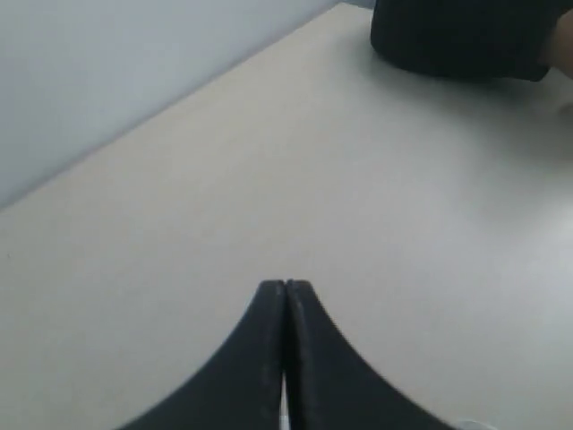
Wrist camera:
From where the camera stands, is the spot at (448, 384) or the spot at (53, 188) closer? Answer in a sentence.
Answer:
For the spot at (448, 384) versus the spot at (53, 188), closer to the camera is the spot at (448, 384).
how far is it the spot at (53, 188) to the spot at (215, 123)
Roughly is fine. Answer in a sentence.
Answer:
Between the spot at (53, 188) and the spot at (215, 123), the distance is 230 mm.
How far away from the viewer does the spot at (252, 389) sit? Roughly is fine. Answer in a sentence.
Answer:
In this image, the depth of the spot at (252, 389) is roughly 68 mm.
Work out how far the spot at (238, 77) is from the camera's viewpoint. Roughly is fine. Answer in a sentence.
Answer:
From the look of it, the spot at (238, 77) is 733 mm from the camera.
